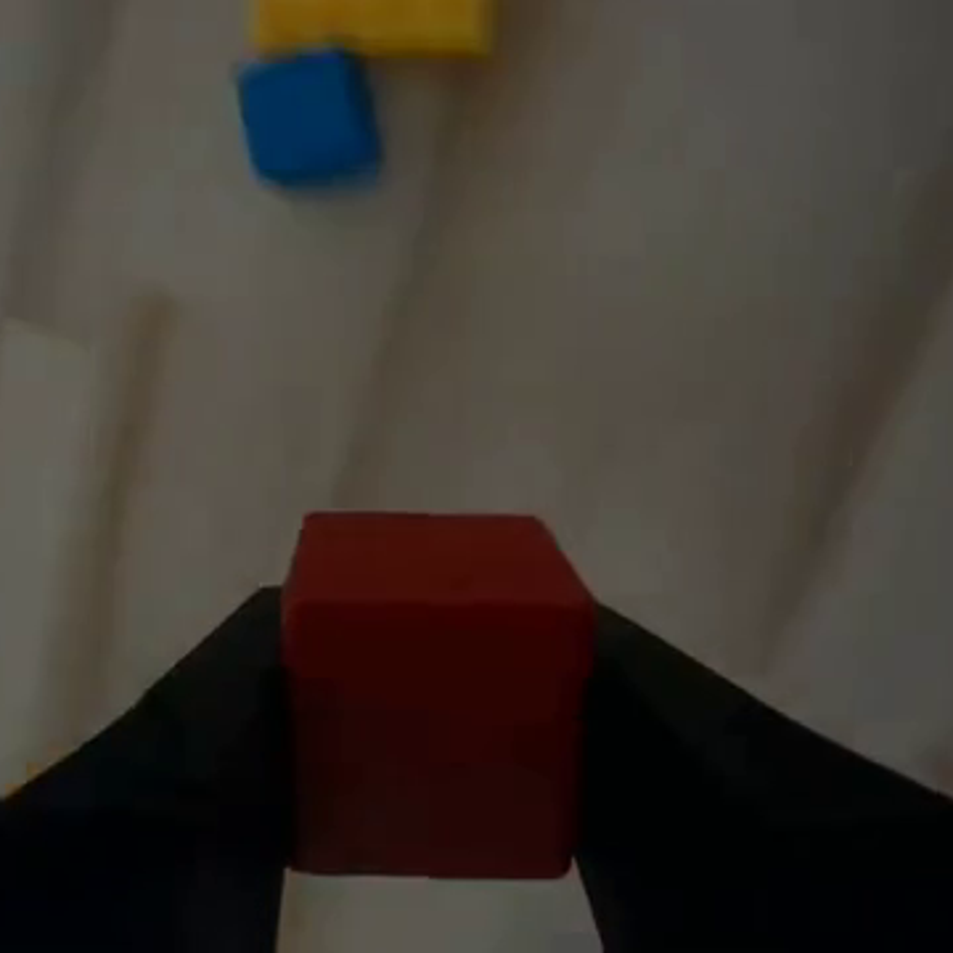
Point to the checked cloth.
Checked cloth not visible.
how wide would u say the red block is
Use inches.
1.1 inches.
